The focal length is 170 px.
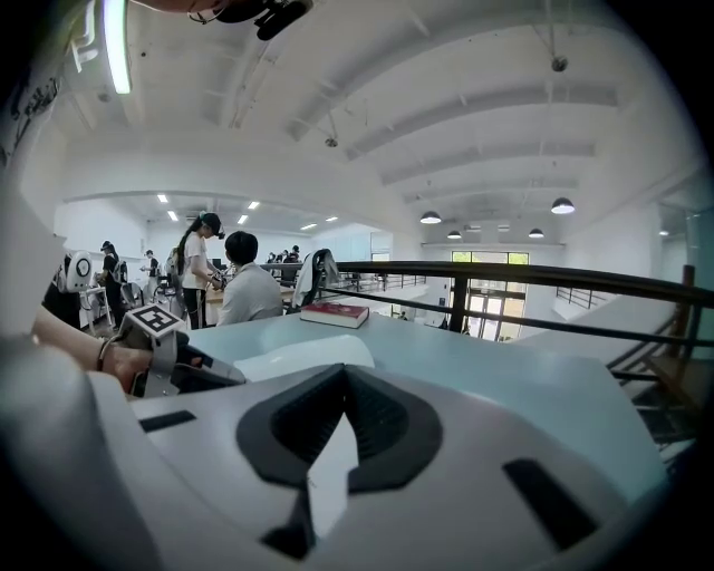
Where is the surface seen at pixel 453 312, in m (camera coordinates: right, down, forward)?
(0.500, 0.140, 0.739)

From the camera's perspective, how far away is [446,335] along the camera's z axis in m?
0.570

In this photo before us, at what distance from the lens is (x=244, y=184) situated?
2.480 metres

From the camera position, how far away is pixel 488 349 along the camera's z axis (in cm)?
42.7

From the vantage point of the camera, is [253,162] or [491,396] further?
[253,162]

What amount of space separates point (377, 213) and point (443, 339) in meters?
4.949

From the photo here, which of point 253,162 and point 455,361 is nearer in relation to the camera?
point 455,361

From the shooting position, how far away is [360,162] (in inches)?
152.28

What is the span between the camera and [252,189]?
2.596 m

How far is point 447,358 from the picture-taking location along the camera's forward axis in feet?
1.337

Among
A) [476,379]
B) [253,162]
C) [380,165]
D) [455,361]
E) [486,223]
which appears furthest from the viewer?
[486,223]

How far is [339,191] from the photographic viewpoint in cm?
388.4

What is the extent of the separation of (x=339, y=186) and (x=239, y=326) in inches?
163.75

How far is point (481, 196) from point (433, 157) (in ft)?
7.357

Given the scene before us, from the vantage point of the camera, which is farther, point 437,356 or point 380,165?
point 380,165

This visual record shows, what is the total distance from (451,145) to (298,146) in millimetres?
3400

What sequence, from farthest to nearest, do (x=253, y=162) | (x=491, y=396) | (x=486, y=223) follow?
(x=486, y=223), (x=253, y=162), (x=491, y=396)

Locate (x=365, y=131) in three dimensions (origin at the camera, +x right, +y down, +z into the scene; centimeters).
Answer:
(30.7, -316.0, 276.8)

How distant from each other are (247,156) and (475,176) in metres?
5.535

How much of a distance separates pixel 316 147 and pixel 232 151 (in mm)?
1741

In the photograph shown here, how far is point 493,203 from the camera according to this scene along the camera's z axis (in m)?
4.111

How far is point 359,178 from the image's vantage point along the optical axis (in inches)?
165.27

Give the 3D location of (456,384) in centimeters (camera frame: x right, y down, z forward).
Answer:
(23.1, 21.8, 30.0)
